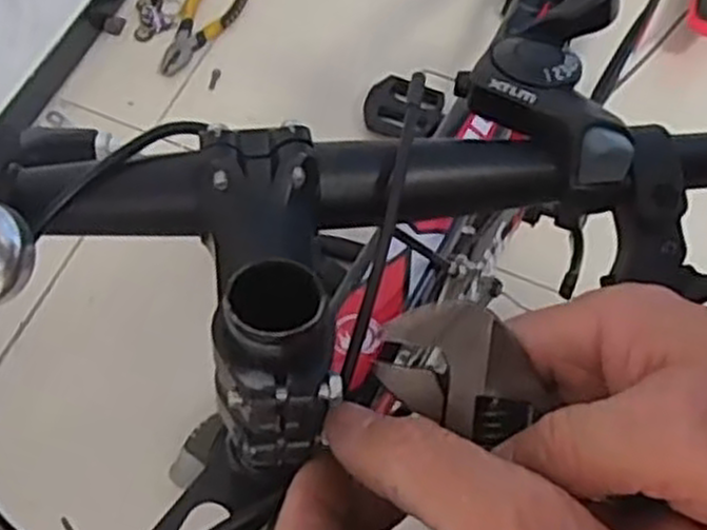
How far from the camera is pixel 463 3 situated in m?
1.057

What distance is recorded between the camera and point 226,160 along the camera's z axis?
0.269m

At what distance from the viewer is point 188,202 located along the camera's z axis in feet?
0.912

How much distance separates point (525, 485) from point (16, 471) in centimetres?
66.6

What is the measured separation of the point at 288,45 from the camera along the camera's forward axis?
99.9cm

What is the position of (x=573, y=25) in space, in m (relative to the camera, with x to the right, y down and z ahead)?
(0.086, -0.094, 0.324)

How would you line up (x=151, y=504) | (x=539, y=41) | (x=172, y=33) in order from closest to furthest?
1. (x=539, y=41)
2. (x=151, y=504)
3. (x=172, y=33)

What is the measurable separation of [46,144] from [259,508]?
0.159 metres

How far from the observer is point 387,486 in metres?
0.228

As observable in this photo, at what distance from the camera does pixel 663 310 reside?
249mm

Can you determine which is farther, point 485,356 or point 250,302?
point 485,356

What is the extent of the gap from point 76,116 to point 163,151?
0.675m

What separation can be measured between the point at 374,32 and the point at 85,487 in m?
0.617

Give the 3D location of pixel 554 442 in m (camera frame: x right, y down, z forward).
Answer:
(0.056, 0.049, 0.233)

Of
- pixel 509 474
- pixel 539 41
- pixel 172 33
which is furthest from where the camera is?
pixel 172 33

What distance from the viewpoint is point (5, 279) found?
0.249m

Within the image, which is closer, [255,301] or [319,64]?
[255,301]

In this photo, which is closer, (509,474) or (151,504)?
(509,474)

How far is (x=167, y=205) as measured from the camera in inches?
10.92

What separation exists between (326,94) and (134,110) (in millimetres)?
218

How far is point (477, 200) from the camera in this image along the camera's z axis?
0.989 ft

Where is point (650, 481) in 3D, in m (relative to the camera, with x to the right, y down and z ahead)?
(0.078, 0.057, 0.222)

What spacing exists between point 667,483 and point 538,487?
0.034 metres
